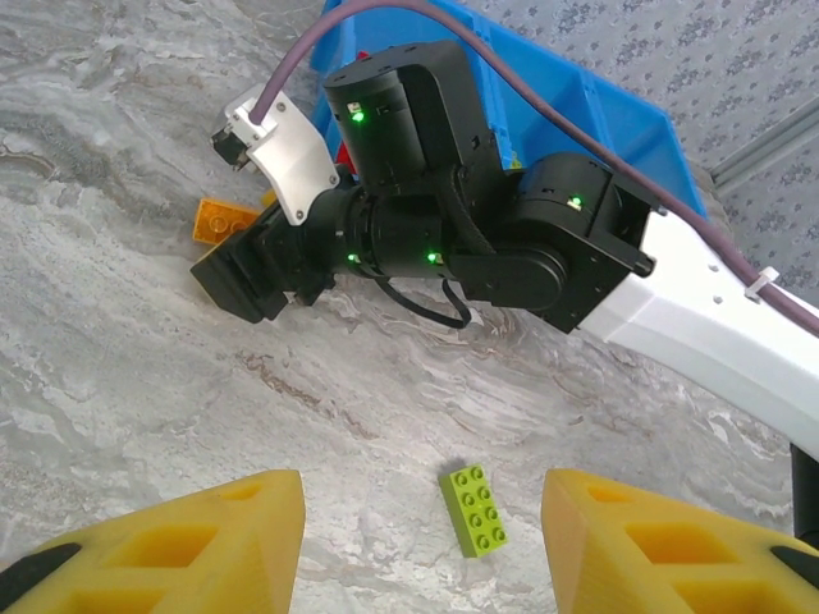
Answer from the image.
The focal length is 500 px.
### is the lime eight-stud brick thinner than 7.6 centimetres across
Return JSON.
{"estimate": true}

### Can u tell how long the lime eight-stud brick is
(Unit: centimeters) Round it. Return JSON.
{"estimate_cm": 6}

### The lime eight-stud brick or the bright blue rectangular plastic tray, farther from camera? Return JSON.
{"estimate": "bright blue rectangular plastic tray"}

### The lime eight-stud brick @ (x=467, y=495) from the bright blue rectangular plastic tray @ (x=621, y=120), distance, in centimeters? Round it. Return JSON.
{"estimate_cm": 53}

